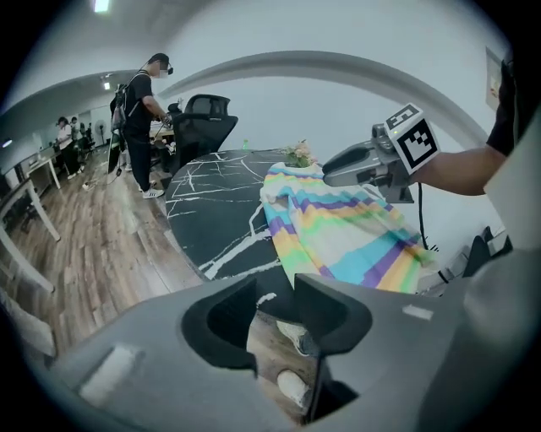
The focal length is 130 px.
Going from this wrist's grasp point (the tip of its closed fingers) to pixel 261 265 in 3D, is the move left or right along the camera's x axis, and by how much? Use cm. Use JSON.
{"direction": "left", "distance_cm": 2.1}

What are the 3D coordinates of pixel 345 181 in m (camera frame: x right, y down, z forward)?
(0.125, -0.052, 0.200)

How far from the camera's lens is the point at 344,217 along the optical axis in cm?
26.4

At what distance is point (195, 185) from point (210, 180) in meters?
0.041

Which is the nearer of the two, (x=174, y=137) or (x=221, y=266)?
(x=221, y=266)

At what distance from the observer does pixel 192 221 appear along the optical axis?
175 mm

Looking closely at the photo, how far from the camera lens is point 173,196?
21.2 centimetres

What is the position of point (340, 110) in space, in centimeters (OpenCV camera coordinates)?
(49.1, -73.8, 71.9)

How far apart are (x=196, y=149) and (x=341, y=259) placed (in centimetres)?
120.1

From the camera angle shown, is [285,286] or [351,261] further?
[351,261]

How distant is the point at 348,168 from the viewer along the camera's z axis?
19.1cm

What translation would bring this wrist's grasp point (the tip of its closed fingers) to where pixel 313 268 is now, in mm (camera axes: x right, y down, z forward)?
(42, 16, 35)

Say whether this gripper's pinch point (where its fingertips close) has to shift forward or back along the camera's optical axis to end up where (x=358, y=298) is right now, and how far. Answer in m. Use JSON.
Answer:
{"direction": "back", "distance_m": 0.062}

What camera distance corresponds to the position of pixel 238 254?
0.152m

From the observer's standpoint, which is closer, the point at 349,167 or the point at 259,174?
the point at 349,167

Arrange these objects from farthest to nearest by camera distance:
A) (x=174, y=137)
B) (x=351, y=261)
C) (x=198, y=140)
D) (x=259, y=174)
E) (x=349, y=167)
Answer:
(x=198, y=140), (x=174, y=137), (x=259, y=174), (x=349, y=167), (x=351, y=261)

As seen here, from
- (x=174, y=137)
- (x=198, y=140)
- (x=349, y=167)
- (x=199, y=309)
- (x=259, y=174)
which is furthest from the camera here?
(x=198, y=140)

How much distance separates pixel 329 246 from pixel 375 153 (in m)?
0.174

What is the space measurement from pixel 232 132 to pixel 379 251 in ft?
5.321

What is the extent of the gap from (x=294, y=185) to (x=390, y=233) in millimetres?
269

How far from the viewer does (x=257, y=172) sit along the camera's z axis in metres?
0.385

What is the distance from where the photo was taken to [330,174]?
0.209 m

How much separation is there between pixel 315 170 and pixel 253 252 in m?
0.453

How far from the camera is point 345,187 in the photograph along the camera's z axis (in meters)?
0.395

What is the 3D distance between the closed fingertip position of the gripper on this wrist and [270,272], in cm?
3.7

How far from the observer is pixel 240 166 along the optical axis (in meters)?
0.402

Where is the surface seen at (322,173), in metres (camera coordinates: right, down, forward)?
(0.203, -0.158, 0.490)
